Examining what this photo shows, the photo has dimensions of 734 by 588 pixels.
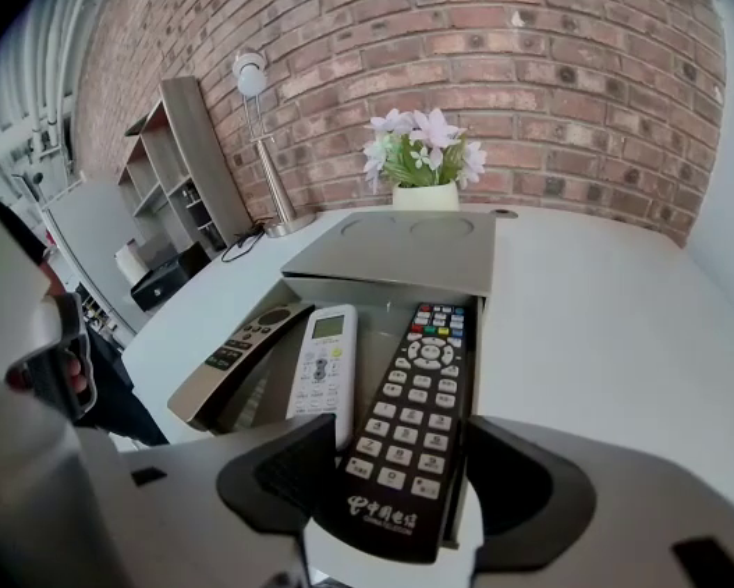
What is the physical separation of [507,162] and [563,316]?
0.38 m

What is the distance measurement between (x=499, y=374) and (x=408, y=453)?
0.11m

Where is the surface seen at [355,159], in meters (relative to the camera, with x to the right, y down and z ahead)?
(-0.034, -0.337, 0.490)

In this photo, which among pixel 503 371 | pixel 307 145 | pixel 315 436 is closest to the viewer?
pixel 315 436

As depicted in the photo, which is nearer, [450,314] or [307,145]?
[450,314]

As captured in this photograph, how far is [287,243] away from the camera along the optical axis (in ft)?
1.58

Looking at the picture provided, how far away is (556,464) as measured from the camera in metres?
0.03

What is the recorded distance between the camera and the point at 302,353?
0.581ft

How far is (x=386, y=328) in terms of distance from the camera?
0.20 meters

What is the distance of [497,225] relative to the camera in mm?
335

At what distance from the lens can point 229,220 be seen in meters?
0.67

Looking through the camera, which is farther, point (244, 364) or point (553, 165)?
point (553, 165)

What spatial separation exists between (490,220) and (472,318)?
6.33 inches

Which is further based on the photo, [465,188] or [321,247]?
[465,188]

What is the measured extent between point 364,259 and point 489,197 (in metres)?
0.38

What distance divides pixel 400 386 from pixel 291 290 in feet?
0.67

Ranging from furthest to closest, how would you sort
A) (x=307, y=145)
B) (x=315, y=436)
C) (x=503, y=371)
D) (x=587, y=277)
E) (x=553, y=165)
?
(x=307, y=145)
(x=553, y=165)
(x=587, y=277)
(x=503, y=371)
(x=315, y=436)

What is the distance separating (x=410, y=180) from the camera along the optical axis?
31.7 centimetres

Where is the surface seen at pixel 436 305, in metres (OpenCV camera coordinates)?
(0.061, 0.010, 0.176)

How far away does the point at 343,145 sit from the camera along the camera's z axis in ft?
1.56

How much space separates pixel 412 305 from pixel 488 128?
42.6 centimetres

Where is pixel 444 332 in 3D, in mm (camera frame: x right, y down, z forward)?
(50, 24, 128)

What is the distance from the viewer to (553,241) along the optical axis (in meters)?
0.26
